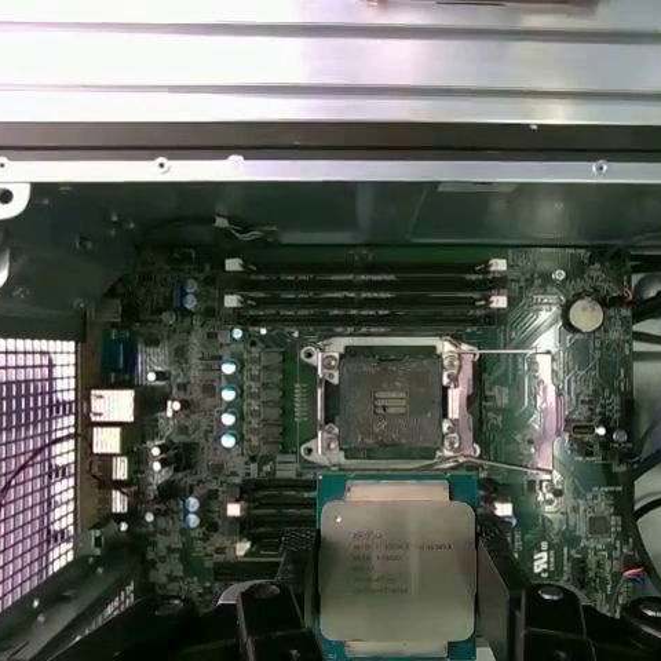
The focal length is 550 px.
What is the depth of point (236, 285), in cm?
30.4
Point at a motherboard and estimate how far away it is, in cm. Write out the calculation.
Pixel: (288, 365)
Endpoints: (143, 424), (628, 426)
Apparent size = sqrt((628 - 143)^2 + (426 - 424)^2) = 485 px
Real size ≈ 28.2 cm
Distance from the camera = focal length * real size / apparent size = 550 * 28.2 / 485 = 32.0 cm
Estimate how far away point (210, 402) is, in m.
0.32
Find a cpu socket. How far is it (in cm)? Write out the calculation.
Pixel: (391, 393)
Endpoints: (316, 402), (467, 402)
Apparent size = 467 - 316 = 151 px
Real size ≈ 8.6 cm
Distance from the camera = focal length * real size / apparent size = 550 * 8.6 / 151 = 31.3 cm
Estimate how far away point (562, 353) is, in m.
0.32
